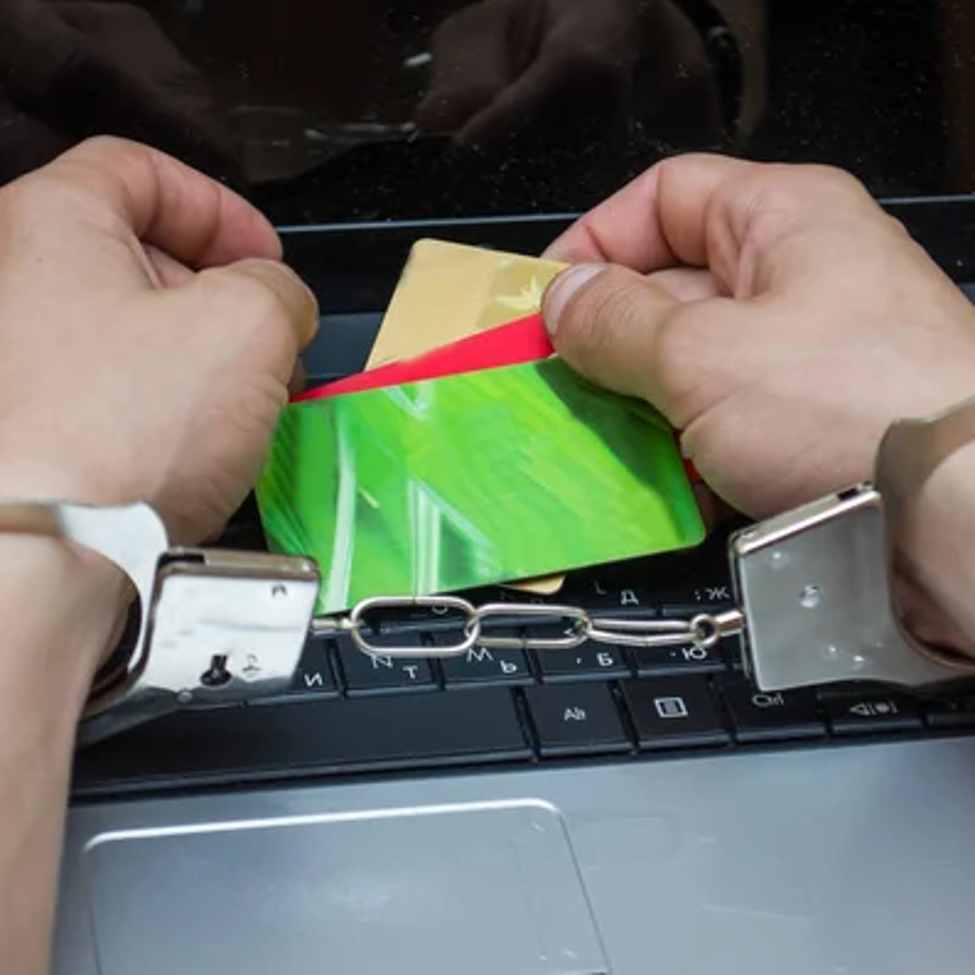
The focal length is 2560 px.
how far the handcuff chain at (551, 612) from the green credit card at (475, 482)
Answer:
4.7 centimetres.
I'm checking: the metal cuff at (170, 585) further than 34 centimetres from the camera? (Y/N)
Answer:
Y.
Could you estimate how far the handcuff chain is from the camera?
Answer:
46.2 centimetres.
depth from camera for the green credit card at (475, 482)
Answer:
50.0 centimetres.
Is the gold credit card at (462, 313) nearer than 80 centimetres to the camera or not? (Y/N)
Answer:
Y.
Tell me the distance from the camera to the spot at (615, 583).
Answer:
50.2 centimetres.
Please report the distance between the lens and the spot at (600, 526).
Answer:
49.5 centimetres.
How far from the camera would you say the spot at (227, 121) is?
Answer:
53.4 centimetres.
